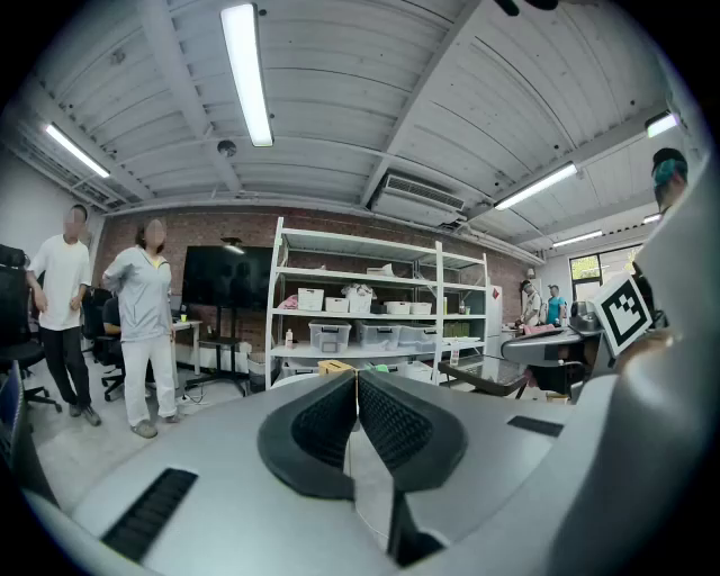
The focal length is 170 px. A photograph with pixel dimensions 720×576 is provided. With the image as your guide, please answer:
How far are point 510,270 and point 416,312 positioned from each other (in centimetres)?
359.0

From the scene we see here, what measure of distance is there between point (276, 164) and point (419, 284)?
2.50m

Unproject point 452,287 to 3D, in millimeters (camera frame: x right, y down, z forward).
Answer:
(1289, -55, 2135)

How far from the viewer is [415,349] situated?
187.2 centimetres

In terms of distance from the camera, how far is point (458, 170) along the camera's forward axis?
1.82m

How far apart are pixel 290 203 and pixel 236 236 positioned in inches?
37.40

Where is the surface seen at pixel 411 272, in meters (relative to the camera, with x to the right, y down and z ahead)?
(0.867, -0.306, 2.691)

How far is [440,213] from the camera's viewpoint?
7.743ft

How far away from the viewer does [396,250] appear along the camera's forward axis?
2183 mm

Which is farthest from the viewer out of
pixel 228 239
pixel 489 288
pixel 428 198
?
pixel 489 288

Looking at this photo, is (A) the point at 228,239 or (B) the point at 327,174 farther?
(B) the point at 327,174

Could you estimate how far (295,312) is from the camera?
1633 mm

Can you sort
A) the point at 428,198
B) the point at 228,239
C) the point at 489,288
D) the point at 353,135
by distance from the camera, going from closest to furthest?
the point at 353,135
the point at 228,239
the point at 428,198
the point at 489,288

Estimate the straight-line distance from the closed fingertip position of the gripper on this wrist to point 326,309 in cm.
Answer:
168.3

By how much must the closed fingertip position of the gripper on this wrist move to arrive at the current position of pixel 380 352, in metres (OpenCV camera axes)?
(0.245, 0.632, 1.714)

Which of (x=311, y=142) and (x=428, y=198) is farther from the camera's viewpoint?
(x=428, y=198)

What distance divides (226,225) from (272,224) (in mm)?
747

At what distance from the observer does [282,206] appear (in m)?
2.33

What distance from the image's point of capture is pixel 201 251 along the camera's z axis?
1.61 m

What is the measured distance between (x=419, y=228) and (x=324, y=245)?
1776 millimetres

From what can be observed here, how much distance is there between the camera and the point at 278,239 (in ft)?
5.41

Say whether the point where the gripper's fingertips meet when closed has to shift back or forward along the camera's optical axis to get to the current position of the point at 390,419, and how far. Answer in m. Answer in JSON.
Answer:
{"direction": "back", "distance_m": 0.034}

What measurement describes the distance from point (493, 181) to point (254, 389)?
13.817 feet

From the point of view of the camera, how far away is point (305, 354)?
1608mm

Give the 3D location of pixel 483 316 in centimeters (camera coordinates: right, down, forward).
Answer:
(190.8, 38.5, 223.6)

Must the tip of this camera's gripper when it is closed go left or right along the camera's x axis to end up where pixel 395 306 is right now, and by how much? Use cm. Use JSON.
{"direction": "right", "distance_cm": 42.0}
